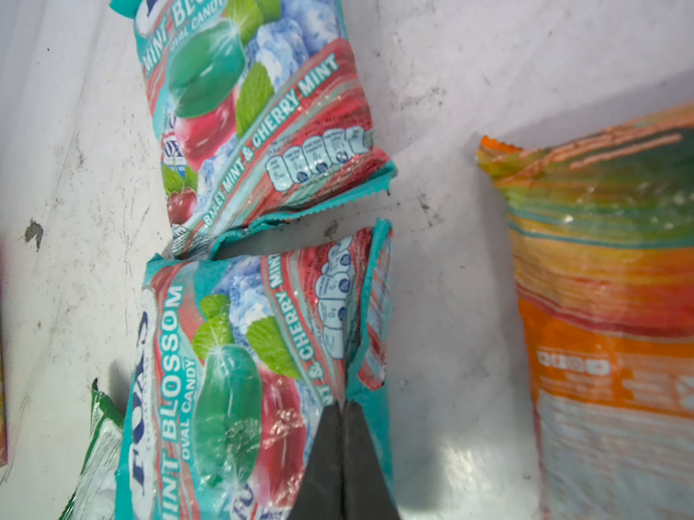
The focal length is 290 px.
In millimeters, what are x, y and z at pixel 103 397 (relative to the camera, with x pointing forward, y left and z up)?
(182, 154, -81)

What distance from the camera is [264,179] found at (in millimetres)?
113

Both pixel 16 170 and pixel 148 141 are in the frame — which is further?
pixel 16 170

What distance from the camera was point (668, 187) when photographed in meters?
0.07

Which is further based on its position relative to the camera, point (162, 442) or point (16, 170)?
point (16, 170)

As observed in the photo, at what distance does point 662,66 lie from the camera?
92 mm

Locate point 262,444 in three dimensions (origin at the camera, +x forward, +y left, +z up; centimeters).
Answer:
(9.8, 2.8, -5.8)

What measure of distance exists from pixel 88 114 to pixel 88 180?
0.151ft

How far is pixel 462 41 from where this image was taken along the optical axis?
113 millimetres

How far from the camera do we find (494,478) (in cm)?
11.0

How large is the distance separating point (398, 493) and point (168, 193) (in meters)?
0.17

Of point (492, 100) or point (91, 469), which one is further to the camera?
point (91, 469)

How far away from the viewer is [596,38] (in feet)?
0.32

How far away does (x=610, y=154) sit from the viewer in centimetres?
7.4

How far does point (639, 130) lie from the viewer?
72 millimetres

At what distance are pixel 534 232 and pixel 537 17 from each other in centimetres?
7.7

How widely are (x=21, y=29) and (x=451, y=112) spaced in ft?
1.29
